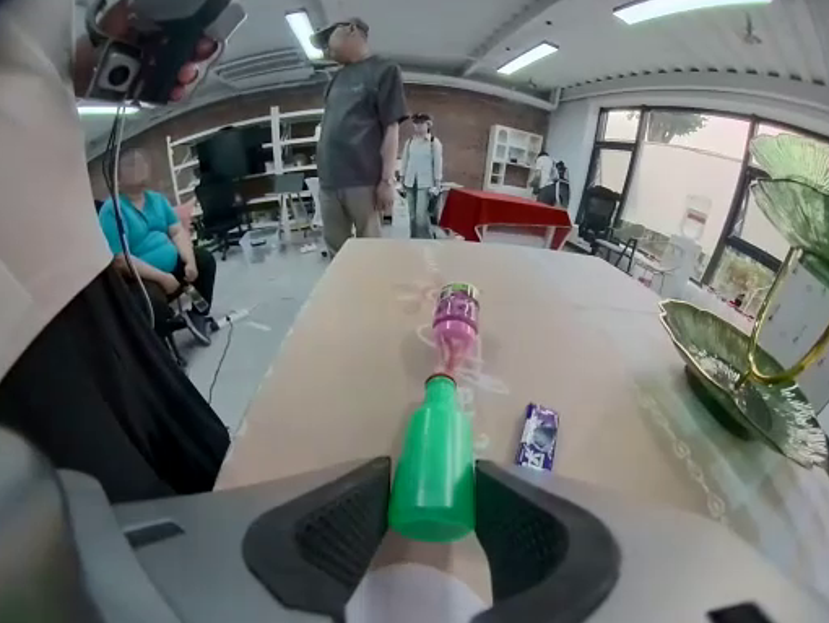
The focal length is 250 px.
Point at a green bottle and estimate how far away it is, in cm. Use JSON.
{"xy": [431, 498], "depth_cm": 9.3}
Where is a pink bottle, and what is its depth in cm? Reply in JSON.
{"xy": [457, 311], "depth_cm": 18.8}
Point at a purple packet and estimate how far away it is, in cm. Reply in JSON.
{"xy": [535, 453], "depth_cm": 12.6}
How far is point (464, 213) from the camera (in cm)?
151.8
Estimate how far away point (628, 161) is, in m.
2.700
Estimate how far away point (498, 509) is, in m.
0.079
